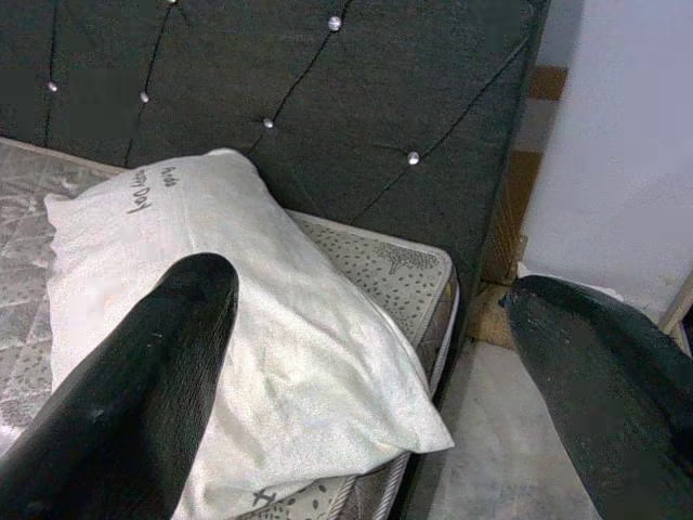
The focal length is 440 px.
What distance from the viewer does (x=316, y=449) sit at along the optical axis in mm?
351

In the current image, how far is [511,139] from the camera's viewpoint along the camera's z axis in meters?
0.584

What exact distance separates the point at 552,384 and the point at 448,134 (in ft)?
1.842

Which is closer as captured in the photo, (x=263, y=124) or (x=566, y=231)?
(x=263, y=124)

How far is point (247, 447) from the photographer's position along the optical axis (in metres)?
0.341

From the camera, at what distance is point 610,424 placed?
7.0cm

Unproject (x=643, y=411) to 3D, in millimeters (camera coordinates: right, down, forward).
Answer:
(41, 21, 62)

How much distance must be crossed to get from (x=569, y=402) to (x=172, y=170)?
59.4 cm

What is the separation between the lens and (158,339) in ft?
0.220

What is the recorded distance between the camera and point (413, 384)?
0.381 metres

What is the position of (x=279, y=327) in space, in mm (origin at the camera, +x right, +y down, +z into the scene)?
(-62, 60, 385)

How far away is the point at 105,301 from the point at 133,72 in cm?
53.9

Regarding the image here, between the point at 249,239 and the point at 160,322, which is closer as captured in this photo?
the point at 160,322

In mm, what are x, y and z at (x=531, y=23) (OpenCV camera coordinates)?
(206, -268, 499)

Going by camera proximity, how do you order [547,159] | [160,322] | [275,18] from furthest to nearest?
[547,159]
[275,18]
[160,322]

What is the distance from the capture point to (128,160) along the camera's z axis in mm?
916

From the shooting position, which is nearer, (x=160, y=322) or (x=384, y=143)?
(x=160, y=322)

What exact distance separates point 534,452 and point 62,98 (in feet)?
3.887

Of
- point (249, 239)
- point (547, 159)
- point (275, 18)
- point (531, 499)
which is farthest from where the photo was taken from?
point (547, 159)

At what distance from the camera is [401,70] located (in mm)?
584

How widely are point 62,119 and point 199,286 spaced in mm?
1075

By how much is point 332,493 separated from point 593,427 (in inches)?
15.30

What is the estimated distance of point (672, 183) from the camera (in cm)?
90.7
